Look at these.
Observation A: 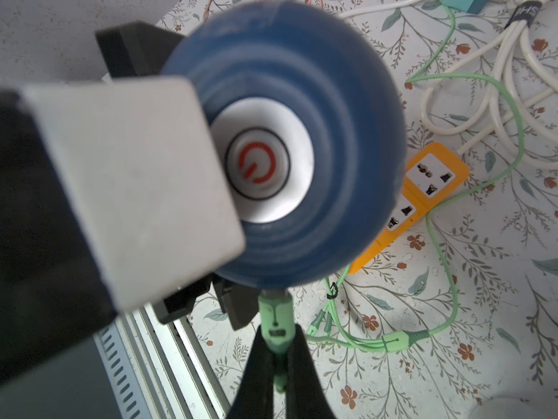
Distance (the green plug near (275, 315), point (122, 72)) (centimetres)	10.0
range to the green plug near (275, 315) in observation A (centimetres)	7.4
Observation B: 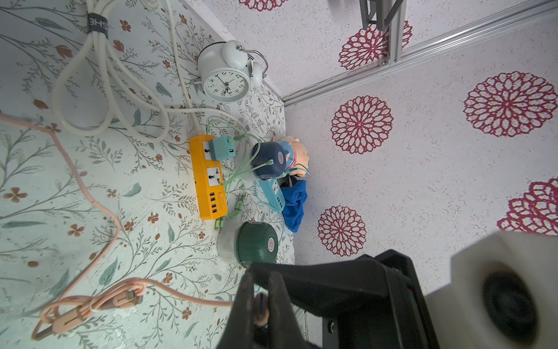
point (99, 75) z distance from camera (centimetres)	26.8
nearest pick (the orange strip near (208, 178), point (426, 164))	orange strip near (208, 178)
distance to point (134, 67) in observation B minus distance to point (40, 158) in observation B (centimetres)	9.8
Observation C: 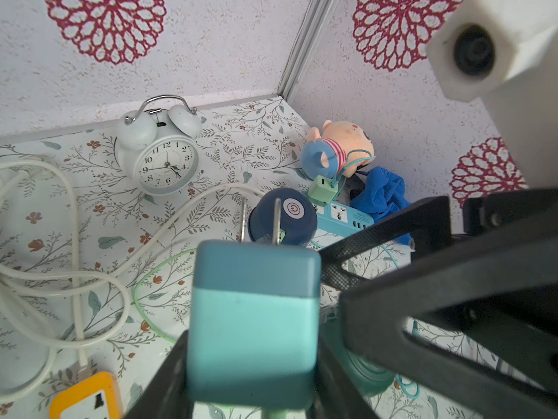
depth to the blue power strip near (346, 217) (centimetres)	45.4
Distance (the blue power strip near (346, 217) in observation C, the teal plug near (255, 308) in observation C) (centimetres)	40.3
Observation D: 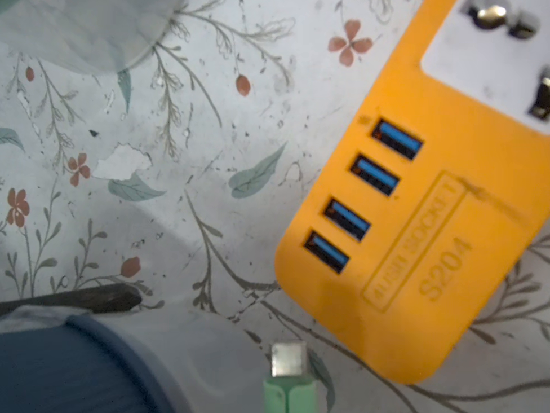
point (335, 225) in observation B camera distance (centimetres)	72.8
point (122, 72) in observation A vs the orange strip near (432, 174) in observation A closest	point (122, 72) in observation A
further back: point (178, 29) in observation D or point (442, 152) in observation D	point (178, 29) in observation D
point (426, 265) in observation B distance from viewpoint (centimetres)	58.8
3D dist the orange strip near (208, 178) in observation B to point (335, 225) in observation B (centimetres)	54.4
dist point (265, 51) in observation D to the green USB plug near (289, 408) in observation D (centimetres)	11.9
